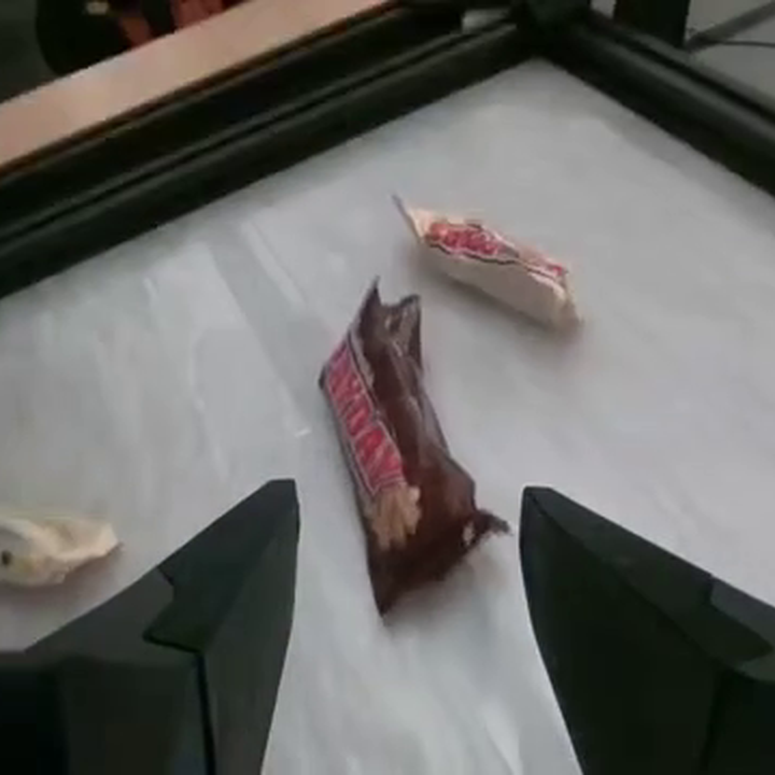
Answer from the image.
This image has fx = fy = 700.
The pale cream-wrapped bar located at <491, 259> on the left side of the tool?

nope

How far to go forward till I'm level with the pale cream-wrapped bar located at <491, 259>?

Approx. 12.0 cm.

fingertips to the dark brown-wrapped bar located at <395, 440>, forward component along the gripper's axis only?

It's 6.0 cm.

